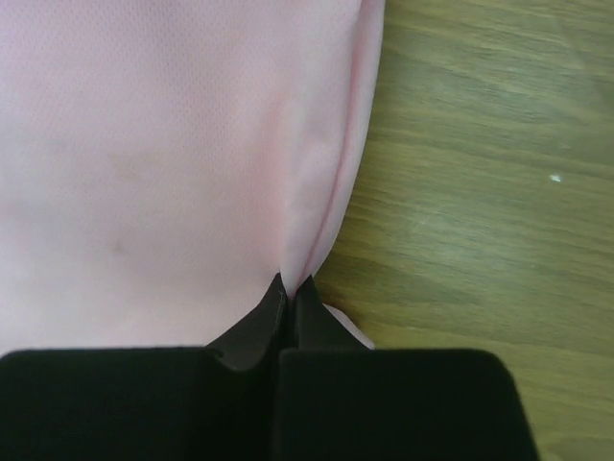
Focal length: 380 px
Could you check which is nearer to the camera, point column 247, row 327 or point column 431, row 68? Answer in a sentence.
The nearer one is point column 247, row 327.
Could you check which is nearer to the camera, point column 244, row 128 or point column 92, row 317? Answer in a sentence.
The nearer one is point column 244, row 128.
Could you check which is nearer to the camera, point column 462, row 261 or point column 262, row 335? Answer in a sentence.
The nearer one is point column 262, row 335.
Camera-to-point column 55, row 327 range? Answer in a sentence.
Its depth is about 173 mm.
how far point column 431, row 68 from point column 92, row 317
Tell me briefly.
Around 171 mm, point to point.
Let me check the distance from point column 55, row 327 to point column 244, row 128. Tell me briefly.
133 mm
